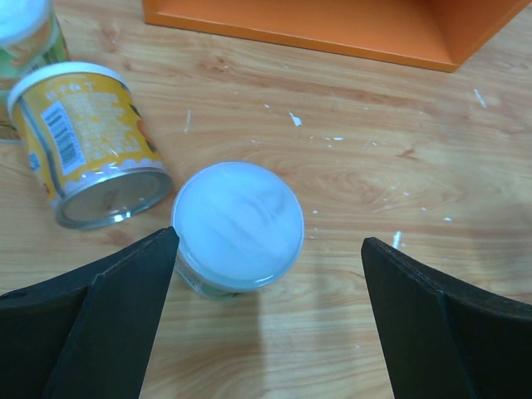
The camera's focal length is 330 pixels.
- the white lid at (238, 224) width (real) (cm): 6.6
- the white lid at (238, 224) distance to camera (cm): 16.2
